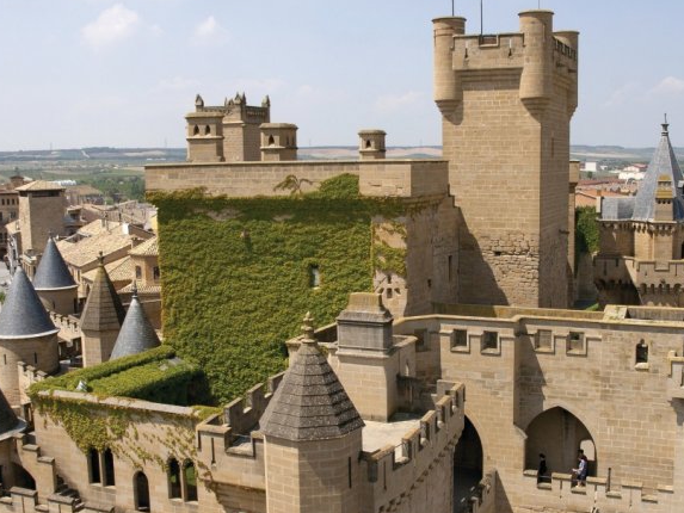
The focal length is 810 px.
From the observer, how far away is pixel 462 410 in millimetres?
20542

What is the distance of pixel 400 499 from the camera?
53.2 ft

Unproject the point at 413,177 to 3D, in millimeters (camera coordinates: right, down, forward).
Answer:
(2187, -2417, 24712)

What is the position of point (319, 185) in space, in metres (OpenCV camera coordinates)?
(-0.70, -2.24, 25.78)

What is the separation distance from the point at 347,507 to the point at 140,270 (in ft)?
140

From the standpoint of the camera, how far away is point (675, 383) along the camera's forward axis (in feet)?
71.1

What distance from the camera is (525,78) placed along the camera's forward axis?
1044 inches

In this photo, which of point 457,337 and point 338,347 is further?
point 457,337

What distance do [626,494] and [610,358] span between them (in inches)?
153

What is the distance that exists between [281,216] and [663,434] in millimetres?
13369

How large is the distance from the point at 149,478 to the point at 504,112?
16.0 m

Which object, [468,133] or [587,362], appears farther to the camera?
[468,133]

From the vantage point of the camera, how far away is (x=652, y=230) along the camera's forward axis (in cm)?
3258

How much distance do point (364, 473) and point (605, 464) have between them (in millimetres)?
11633

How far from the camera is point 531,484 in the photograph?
23.6 meters

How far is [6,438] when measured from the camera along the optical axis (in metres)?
24.3

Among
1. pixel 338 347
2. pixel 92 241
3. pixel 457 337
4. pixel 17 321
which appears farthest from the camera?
pixel 92 241

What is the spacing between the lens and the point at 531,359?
24.0 metres

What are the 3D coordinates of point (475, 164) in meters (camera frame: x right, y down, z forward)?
(4.57, -3.16, 27.63)

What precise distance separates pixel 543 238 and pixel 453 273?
3.35m

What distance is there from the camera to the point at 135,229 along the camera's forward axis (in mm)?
75685

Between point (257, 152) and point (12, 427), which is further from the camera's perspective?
point (257, 152)

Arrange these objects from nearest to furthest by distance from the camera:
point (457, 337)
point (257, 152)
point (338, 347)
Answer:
point (338, 347)
point (457, 337)
point (257, 152)
